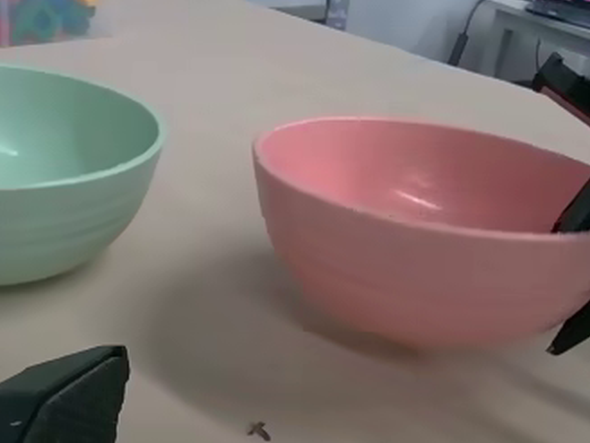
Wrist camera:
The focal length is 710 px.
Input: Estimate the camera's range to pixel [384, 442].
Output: 22.4 cm
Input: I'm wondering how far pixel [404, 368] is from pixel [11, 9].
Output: 45.5 cm
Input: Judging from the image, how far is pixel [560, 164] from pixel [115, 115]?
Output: 18.8 cm
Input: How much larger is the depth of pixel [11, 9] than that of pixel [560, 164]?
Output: 27.5 cm
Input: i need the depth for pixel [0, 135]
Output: 33.8 cm
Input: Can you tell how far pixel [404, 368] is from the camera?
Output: 26.1 cm
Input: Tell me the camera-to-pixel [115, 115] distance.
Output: 31.2 cm
